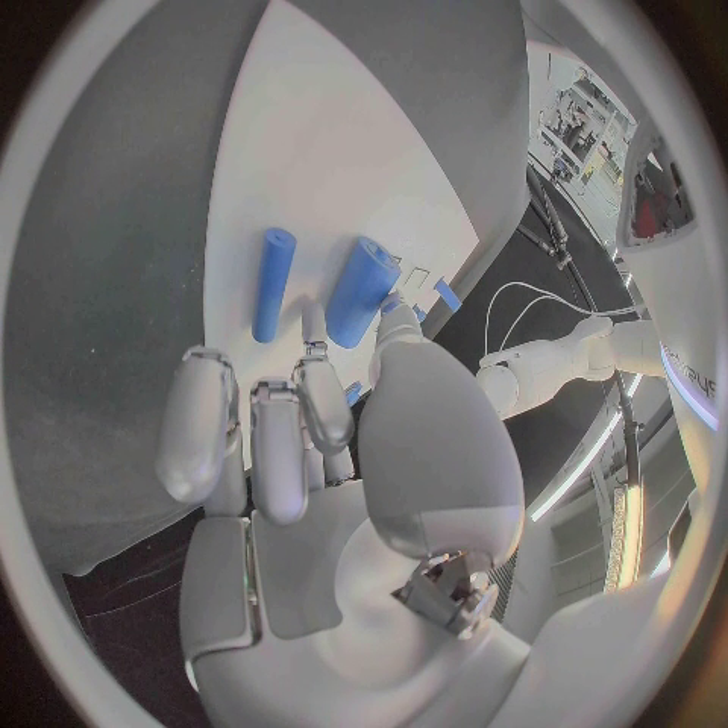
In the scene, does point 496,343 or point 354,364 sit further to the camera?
point 496,343

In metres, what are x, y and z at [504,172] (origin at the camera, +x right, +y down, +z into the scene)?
(0.197, -0.204, 0.186)

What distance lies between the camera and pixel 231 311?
95 mm

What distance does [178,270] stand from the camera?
64 mm

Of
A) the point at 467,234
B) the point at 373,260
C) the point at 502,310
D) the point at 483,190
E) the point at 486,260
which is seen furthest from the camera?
the point at 502,310

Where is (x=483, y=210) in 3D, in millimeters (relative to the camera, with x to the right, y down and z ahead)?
(176, -170, 223)

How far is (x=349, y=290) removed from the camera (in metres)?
0.13

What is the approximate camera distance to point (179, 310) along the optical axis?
2.93 inches

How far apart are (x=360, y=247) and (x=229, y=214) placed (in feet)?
0.24

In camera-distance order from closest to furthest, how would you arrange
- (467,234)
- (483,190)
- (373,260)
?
1. (373,260)
2. (483,190)
3. (467,234)

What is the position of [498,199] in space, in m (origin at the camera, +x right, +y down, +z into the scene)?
(0.220, -0.204, 0.235)

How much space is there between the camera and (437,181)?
0.13 m

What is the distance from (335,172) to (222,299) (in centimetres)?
7.4

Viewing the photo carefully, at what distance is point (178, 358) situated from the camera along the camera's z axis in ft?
0.29

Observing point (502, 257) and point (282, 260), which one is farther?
point (502, 257)

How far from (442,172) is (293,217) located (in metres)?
0.12

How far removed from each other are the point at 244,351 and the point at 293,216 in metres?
0.07

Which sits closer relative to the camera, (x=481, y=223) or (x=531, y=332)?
(x=481, y=223)

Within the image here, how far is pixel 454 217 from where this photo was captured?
186 millimetres

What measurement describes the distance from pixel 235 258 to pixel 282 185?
0.108 feet

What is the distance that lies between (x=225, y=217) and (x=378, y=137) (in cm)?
7.8

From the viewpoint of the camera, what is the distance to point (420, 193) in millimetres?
127

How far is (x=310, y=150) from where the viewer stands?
66mm
